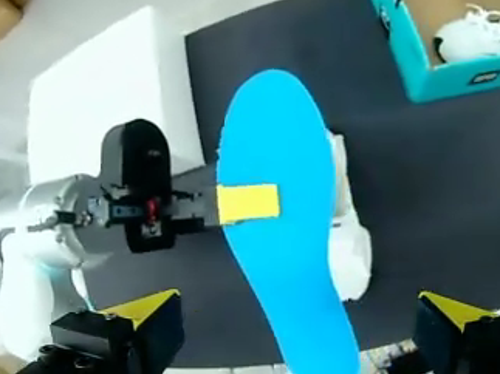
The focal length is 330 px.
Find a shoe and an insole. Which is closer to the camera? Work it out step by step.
Shoe: pixel (486, 33), depth ≈ 46.1 cm
Insole: pixel (273, 141), depth ≈ 23.2 cm
Comparison: 23.2 < 46.1
Answer: insole
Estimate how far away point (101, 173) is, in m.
0.233
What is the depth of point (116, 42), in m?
0.513
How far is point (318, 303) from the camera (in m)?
0.223
